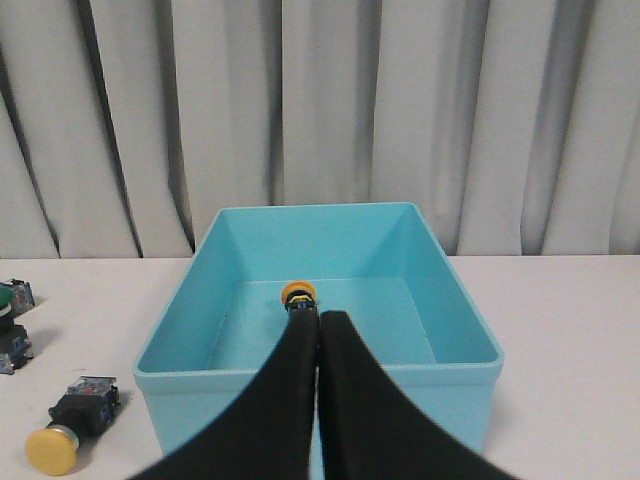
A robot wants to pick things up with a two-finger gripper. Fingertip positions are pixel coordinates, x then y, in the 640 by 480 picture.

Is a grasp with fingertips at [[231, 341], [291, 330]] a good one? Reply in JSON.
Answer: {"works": false, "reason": "finger_hits_object"}

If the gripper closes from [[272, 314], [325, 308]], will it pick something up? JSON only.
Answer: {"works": true}

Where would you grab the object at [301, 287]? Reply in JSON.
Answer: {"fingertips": [[276, 317], [325, 311]]}

